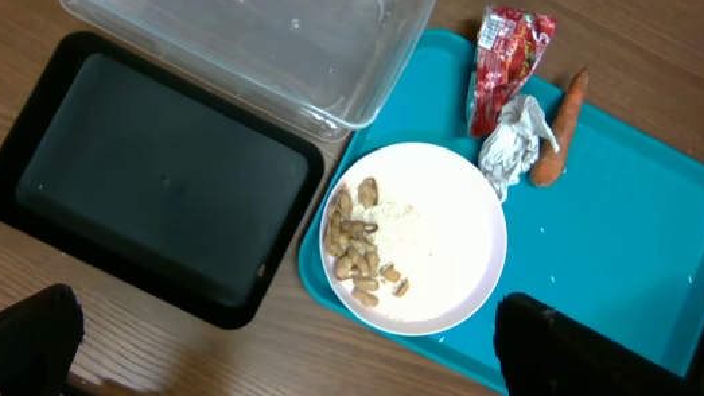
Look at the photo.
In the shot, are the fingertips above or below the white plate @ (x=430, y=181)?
In the shot, the fingertips are below the white plate @ (x=430, y=181).
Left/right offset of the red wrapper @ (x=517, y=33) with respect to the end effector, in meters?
That's 0.223 m right.
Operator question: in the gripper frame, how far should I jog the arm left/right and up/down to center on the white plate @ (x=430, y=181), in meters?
You'd move 0.142 m right and 0.145 m down.
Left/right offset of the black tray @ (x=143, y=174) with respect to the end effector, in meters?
That's 0.143 m left.
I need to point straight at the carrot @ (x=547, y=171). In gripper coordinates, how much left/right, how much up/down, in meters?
The gripper should go 0.259 m right and 0.134 m down.
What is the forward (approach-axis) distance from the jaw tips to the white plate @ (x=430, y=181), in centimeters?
31.4 cm along the approach axis.
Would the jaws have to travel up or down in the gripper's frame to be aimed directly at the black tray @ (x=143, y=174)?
It's down in the gripper's frame.
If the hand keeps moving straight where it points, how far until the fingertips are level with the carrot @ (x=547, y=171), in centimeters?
That'd be 31.4 cm.
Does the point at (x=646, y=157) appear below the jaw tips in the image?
No.
